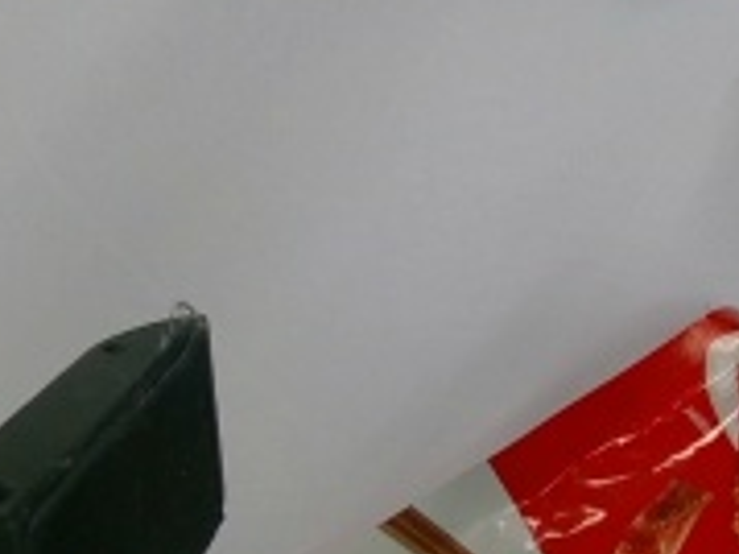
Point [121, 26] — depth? roughly 23.8 centimetres
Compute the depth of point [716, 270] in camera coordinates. roughly 18.3 centimetres
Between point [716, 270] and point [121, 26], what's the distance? roughly 15.8 centimetres
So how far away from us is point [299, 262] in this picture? roughly 20.3 centimetres
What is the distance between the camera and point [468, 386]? roughly 18.4 centimetres
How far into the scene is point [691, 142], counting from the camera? roughly 19.5 centimetres
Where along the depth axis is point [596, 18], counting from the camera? roughly 21.3 centimetres
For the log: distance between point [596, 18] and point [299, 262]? roughly 9.2 centimetres
